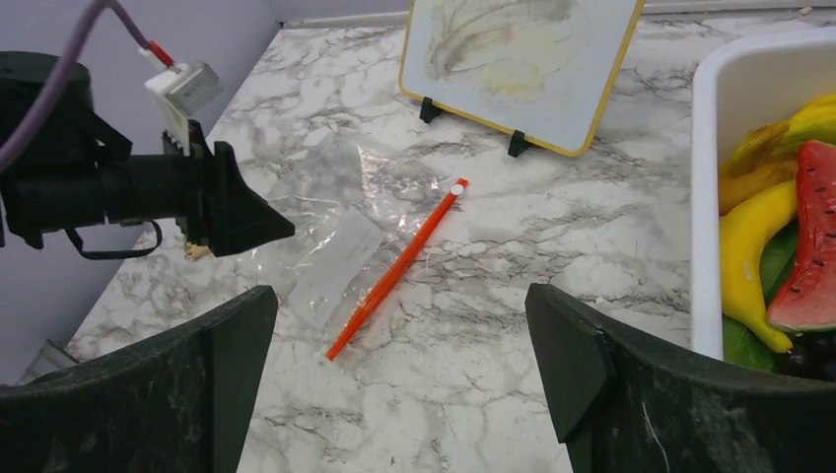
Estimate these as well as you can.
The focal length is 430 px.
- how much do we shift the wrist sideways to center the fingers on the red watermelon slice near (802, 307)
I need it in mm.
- Just about 261 millimetres to the right.
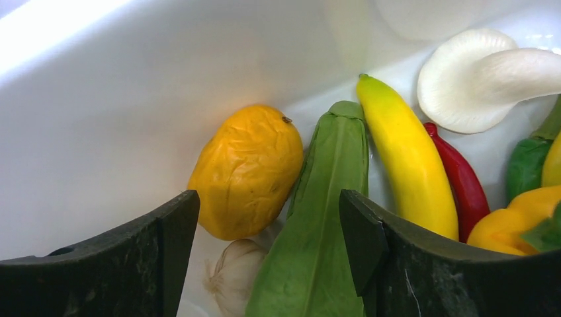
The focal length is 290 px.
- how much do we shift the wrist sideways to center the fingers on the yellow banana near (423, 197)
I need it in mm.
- Just about 86 millimetres to the right.
